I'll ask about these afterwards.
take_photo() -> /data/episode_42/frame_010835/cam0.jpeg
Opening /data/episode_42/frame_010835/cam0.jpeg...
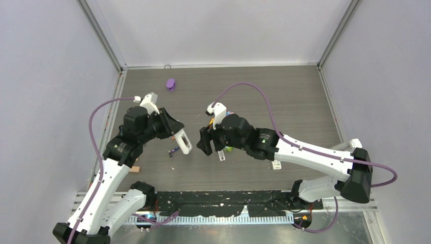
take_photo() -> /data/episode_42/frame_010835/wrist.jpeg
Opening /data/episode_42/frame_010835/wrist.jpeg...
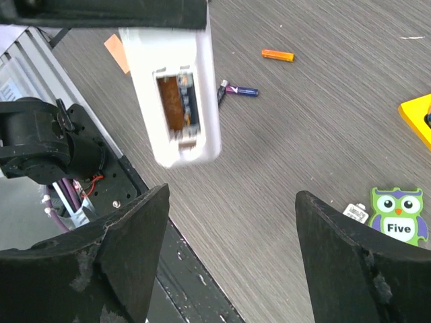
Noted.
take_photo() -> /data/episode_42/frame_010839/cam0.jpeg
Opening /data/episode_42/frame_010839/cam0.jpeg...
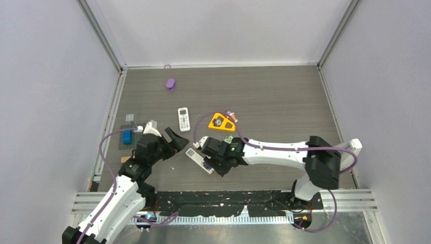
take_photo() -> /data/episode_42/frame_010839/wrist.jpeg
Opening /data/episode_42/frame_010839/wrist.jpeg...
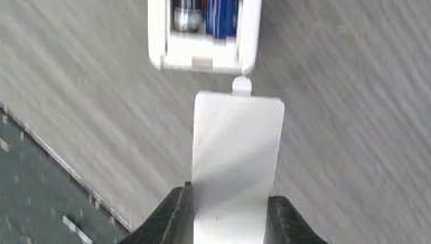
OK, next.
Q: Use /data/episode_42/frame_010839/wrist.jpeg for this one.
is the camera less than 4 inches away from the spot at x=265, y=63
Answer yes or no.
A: no
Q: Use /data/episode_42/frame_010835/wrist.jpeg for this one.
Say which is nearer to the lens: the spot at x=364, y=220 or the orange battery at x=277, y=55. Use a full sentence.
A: Between the spot at x=364, y=220 and the orange battery at x=277, y=55, the one that comes first in depth is the spot at x=364, y=220.
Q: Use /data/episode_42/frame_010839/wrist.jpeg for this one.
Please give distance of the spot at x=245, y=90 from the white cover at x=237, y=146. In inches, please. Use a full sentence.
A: The segment joining the spot at x=245, y=90 and the white cover at x=237, y=146 has a length of 0.6 inches.
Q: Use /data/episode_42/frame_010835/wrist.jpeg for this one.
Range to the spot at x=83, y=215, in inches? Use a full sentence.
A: Along the camera's viewing axis, the spot at x=83, y=215 is 17.7 inches out.
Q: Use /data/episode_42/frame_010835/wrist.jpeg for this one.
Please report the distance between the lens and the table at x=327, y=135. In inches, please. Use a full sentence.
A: The distance from the camera to the table at x=327, y=135 is 13.5 inches.
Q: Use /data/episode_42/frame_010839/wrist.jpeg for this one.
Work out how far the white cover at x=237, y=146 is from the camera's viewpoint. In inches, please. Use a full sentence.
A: From the lens, the white cover at x=237, y=146 is about 5.2 inches away.
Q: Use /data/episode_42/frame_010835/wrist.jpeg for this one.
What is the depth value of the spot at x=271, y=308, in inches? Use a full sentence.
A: From where the picture was taken, the spot at x=271, y=308 is about 13.2 inches away.
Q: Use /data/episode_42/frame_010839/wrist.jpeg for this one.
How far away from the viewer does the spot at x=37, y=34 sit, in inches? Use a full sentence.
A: The range from the camera to the spot at x=37, y=34 is 7.2 inches.
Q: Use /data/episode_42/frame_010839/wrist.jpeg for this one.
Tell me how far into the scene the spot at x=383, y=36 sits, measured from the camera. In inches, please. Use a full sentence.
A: From the lens, the spot at x=383, y=36 is about 6.7 inches away.
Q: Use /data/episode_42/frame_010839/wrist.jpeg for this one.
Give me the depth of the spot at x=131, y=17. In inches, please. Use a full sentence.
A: From the lens, the spot at x=131, y=17 is about 7.0 inches away.
